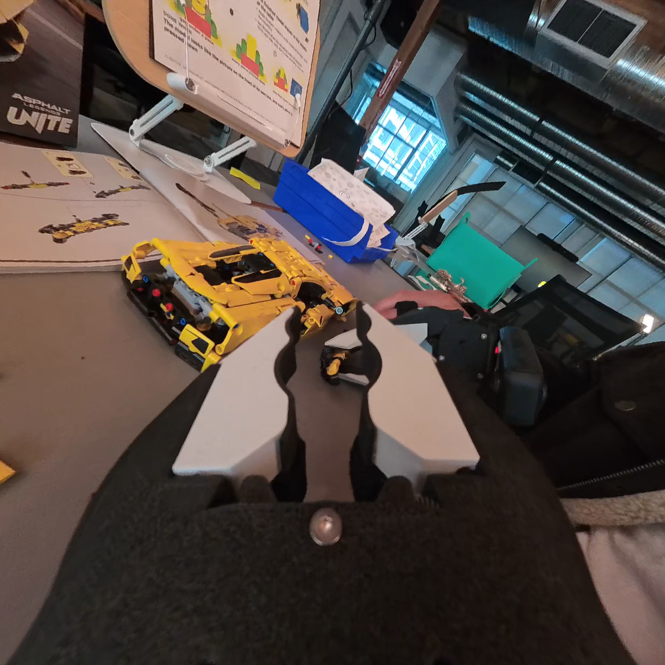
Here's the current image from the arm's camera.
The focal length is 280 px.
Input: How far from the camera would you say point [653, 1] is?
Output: 257.6 centimetres
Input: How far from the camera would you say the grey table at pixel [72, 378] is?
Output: 16.0 centimetres
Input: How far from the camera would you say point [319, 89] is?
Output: 468.6 centimetres
